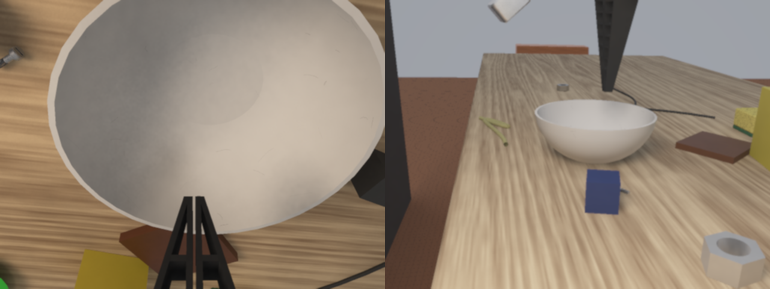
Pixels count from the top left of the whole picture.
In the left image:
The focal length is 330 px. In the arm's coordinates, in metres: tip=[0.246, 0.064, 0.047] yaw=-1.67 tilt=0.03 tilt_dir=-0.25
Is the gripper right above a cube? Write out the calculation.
Cube: pixel (372, 179)
Where the gripper would land: (192, 97)
Offset right in the picture ≈ 0.124 m
Offset up in the picture ≈ -0.058 m
Picture right, in the arm's axes = (cos(yaw), sin(yaw)) = (cos(-1.67), sin(-1.67)) = (-0.099, -0.995)
Picture up, in the arm's axes = (-sin(yaw), cos(yaw)) = (0.995, -0.099)
Move = offset right × picture right + offset up × picture up = 0.124 × (-0.099, -0.995) + (-0.058) × (0.995, -0.099) = (-0.070, -0.118) m
Target = tip + move = (0.246, 0.064) + (-0.070, -0.118) = (0.176, -0.054) m
Length of the move = √((-0.070)² + (-0.118)²) = 0.137 m
Lined up (within 0.02 m)? 0.137 ≥ 0.02, so no
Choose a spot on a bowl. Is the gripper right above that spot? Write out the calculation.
Bowl: pixel (218, 106)
Where the gripper would land: (192, 97)
Offset right in the picture ≈ 0.016 m
Offset up in the picture ≈ -0.006 m
Picture right, in the arm's axes = (cos(yaw), sin(yaw)) = (cos(-1.67), sin(-1.67)) = (-0.099, -0.995)
Picture up, in the arm's axes = (-sin(yaw), cos(yaw)) = (0.995, -0.099)
Move = offset right × picture right + offset up × picture up = 0.016 × (-0.099, -0.995) + (-0.006) × (0.995, -0.099) = (-0.008, -0.015) m
Target = tip + move = (0.246, 0.064) + (-0.008, -0.015) = (0.238, 0.049) m
Length of the move = √((-0.008)² + (-0.015)²) = 0.017 m
Lined up (within 0.02 m)? 0.017 < 0.02, so yes
